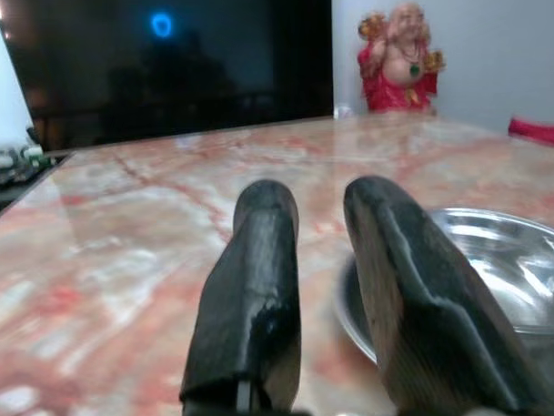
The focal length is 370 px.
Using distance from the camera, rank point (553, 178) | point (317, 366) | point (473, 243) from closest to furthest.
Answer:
point (317, 366)
point (473, 243)
point (553, 178)

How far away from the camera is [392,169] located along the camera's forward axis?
58.6 cm

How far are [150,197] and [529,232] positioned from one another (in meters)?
0.476

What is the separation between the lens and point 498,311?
0.070 m

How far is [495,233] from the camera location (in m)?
0.298

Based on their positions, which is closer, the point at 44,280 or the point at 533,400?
the point at 533,400

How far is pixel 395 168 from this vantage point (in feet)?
1.933

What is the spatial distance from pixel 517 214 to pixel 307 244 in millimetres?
245

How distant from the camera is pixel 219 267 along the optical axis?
0.072 m

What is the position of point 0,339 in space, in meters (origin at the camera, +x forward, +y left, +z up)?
(0.294, 0.224, -0.106)

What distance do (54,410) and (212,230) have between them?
23.9 cm

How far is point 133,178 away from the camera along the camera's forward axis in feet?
2.139

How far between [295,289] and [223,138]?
837mm

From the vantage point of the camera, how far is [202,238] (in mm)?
423

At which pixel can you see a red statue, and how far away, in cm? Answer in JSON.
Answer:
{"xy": [398, 59], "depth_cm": 137.0}

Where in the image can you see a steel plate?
(354,310)

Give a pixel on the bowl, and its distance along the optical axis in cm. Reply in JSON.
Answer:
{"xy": [505, 263], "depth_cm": 28.7}

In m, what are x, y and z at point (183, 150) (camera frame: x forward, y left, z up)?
(0.810, 0.208, 0.127)

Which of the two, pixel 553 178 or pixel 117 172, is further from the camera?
pixel 117 172

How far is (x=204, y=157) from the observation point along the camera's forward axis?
2.402ft
